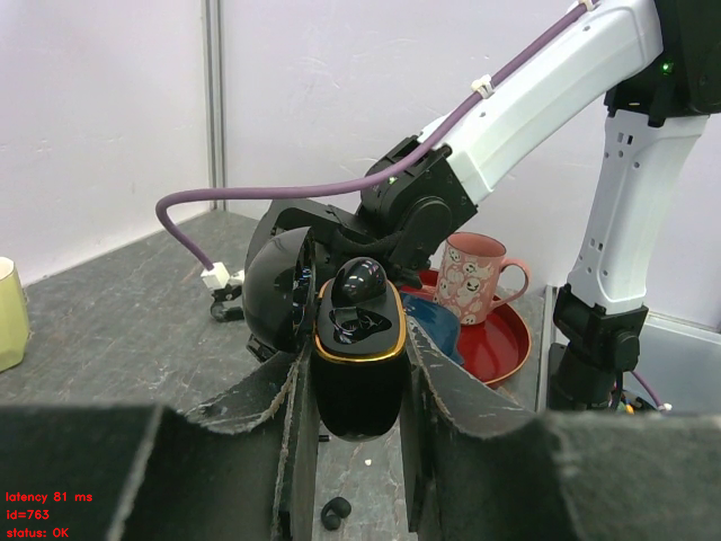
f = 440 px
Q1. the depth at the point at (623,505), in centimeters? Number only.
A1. 3.0

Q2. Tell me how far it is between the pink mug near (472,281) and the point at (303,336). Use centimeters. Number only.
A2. 52.3

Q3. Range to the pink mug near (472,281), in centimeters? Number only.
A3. 61.8

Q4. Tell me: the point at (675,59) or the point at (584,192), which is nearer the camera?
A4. point at (675,59)

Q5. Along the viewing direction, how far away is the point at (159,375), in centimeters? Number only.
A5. 50.0

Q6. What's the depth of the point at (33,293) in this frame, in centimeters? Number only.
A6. 61.1

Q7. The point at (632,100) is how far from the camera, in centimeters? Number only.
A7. 36.6

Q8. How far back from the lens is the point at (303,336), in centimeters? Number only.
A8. 12.2

